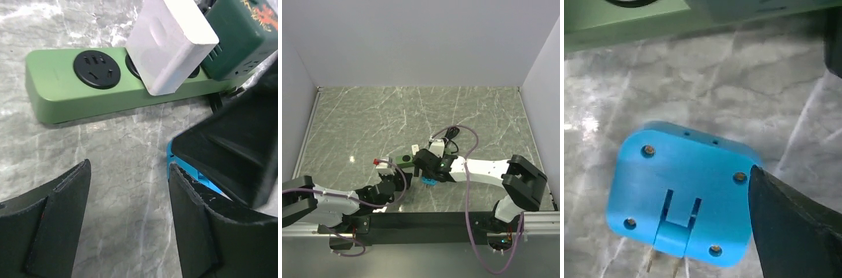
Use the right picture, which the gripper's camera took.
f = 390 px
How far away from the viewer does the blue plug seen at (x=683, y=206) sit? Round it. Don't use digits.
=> seventeen centimetres
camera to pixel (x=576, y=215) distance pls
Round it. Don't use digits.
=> nineteen centimetres
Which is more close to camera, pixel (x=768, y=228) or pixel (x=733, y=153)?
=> pixel (x=768, y=228)
